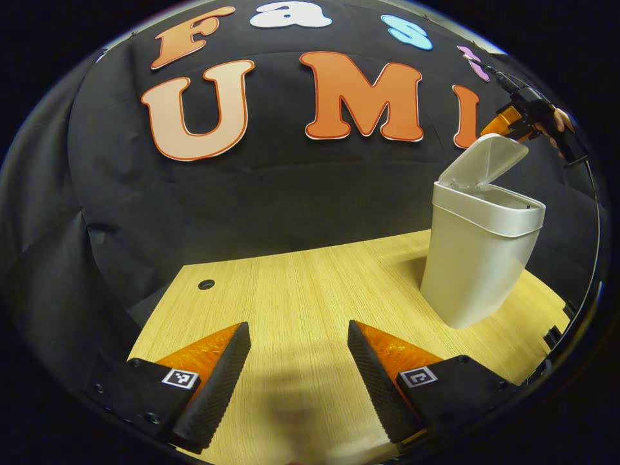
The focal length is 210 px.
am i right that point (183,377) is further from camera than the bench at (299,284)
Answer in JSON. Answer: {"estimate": false}
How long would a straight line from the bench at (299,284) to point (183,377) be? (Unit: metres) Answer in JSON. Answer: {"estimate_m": 0.481}
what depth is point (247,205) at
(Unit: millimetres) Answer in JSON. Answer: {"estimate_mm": 523}
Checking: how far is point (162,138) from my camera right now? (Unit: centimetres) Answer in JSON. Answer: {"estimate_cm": 35.8}
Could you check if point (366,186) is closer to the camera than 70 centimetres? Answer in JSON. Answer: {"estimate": true}
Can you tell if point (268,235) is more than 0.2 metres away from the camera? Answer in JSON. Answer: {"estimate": true}
